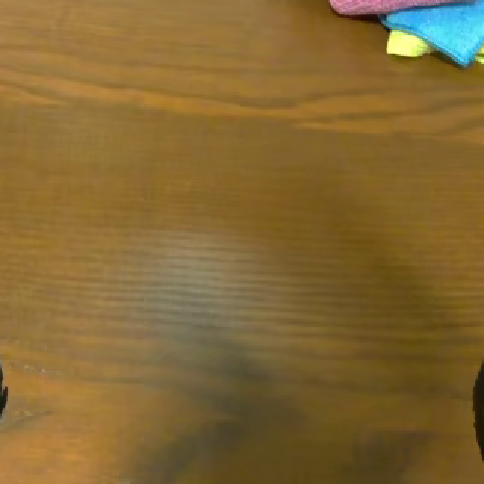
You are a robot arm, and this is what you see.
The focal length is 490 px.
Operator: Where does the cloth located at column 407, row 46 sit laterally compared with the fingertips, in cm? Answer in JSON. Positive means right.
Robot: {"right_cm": 12.5}
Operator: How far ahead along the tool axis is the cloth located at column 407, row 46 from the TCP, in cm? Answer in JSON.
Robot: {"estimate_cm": 30.8}
